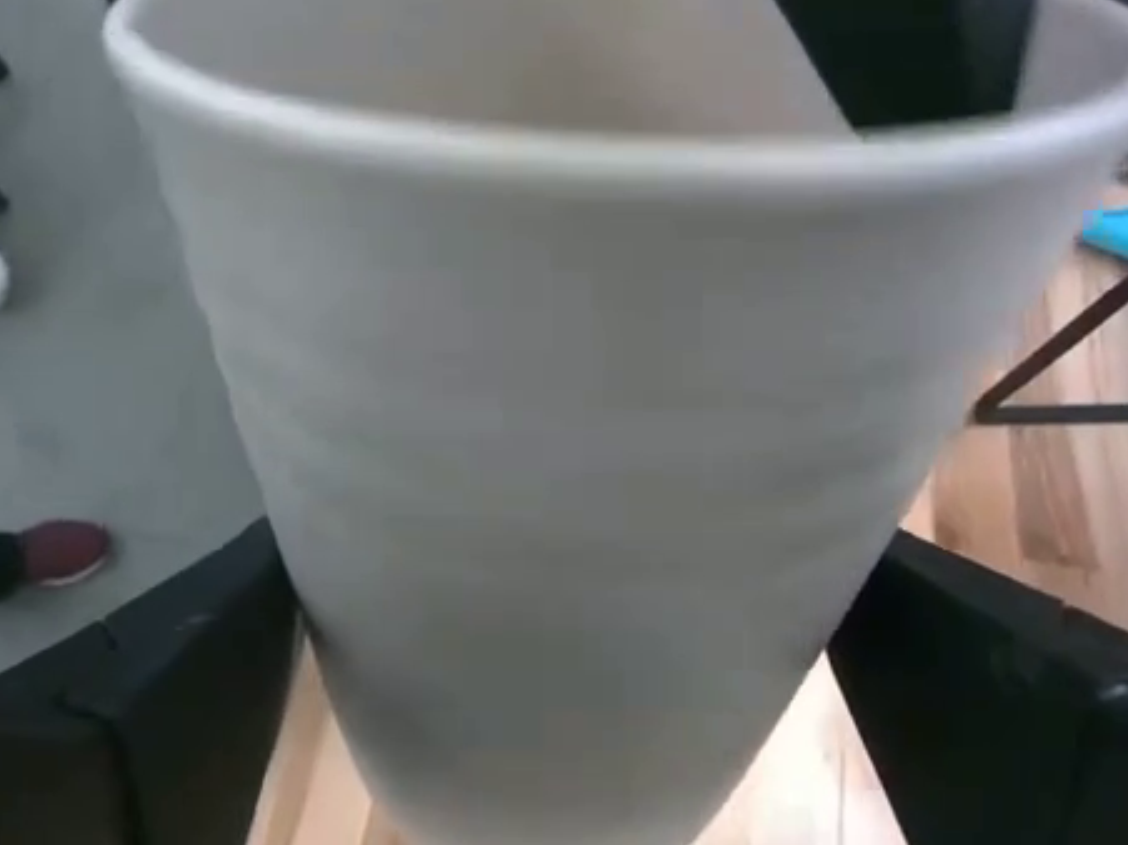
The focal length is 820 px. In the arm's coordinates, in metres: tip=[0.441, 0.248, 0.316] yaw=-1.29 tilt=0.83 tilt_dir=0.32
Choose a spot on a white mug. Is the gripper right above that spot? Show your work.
White mug: at (609, 328)
Going straight down, the gripper lands at: (544, 540)
Gap right in the image ≈ 0.000 m
Gap up in the image ≈ -0.009 m (measured parallel to the ground, though from here the point appears above the landing spot)
Image right, in the arm's axes = (cos(yaw), sin(yaw)) = (cos(-1.29), sin(-1.29)) = (0.277, -0.961)
Image up, in the arm's axes = (-sin(yaw), cos(yaw)) = (0.961, 0.277)
Move = gap right × image right + gap up × image up = 0.000 × (0.277, -0.961) + (-0.009) × (0.961, 0.277) = (-0.009, -0.002) m
New position = tip + move = (0.441, 0.248) + (-0.009, -0.002) = (0.432, 0.246) m
Distance to move = √((-0.009)² + (-0.002)²) = 0.009 m
Lined up (within 0.02 m)? 0.009 < 0.02, so yes
